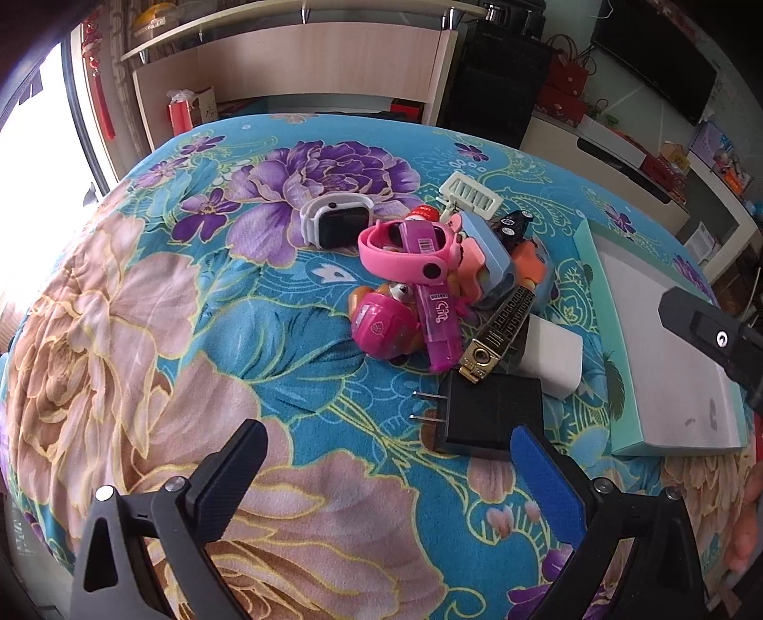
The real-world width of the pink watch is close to 53 millimetres.
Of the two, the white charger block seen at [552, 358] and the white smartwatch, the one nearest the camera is the white charger block.
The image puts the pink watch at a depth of 139 millimetres.
